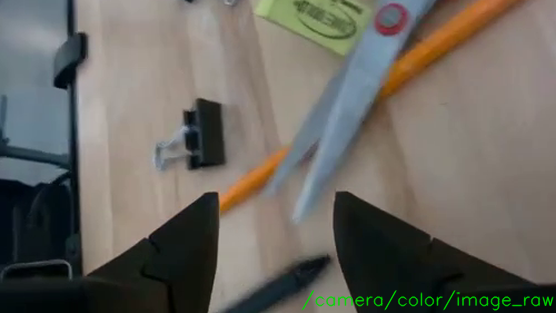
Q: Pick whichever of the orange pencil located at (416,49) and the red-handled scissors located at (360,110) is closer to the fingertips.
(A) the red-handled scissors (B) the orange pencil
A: A
